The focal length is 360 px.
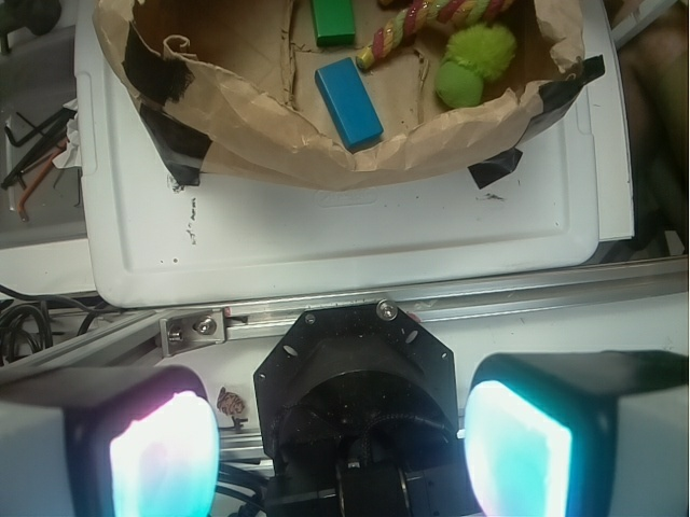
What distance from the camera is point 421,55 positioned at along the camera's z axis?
270mm

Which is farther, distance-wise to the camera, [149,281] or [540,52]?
[149,281]

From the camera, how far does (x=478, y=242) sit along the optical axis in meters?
0.28

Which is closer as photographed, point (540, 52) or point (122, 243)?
point (540, 52)

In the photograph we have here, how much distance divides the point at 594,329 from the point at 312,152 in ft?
0.95

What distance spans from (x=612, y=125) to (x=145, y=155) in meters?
0.39

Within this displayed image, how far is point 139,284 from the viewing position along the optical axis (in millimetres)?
278

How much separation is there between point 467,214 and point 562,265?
9.0 cm

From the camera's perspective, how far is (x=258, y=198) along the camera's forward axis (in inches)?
10.94

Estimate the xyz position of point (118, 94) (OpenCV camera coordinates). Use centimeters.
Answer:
(-16.9, -13.7, 27.4)

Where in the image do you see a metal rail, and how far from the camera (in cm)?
[484, 301], 28.2 cm

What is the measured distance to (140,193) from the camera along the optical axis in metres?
0.28

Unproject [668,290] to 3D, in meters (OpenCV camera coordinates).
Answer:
(0.295, 0.023, 0.279)

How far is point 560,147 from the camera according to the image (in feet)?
0.93

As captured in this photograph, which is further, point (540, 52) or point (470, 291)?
point (470, 291)

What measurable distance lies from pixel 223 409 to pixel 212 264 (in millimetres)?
118

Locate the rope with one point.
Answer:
(415, 24)

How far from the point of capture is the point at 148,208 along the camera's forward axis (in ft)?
0.91

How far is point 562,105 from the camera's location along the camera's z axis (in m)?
0.17
